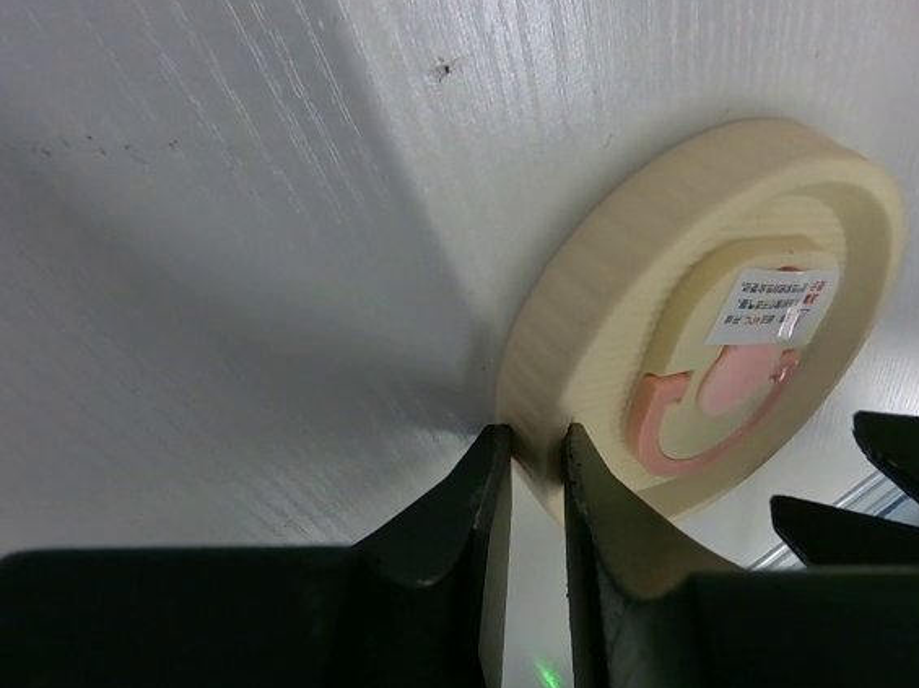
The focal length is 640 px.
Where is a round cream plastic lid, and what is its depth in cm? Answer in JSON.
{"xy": [757, 195], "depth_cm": 12.2}
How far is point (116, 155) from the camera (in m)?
0.08
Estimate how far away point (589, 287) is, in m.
0.12
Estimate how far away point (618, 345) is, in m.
0.13
